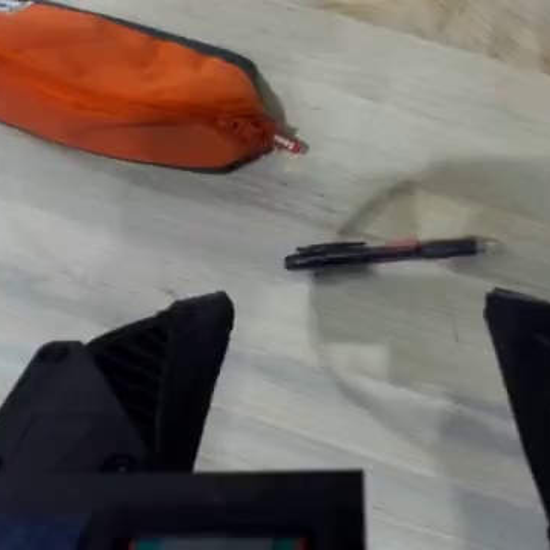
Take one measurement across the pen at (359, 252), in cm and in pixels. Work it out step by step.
Real size ≈ 13.8 cm
Opposite edges: (284, 259), (491, 241)
Size in pixels = √((491 − 284)² + (259 − 241)²) = 208 px
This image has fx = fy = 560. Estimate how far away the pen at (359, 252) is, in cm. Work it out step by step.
Depth = focal length × real size / size in pixels = 560 × 13.8 / 208 = 37.2 cm
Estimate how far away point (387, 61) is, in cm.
36.0
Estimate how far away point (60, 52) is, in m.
0.303
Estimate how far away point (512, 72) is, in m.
0.354
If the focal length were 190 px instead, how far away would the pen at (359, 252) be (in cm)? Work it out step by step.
Depth = focal length × real size / size in pixels = 190 × 13.8 / 208 = 12.6 cm
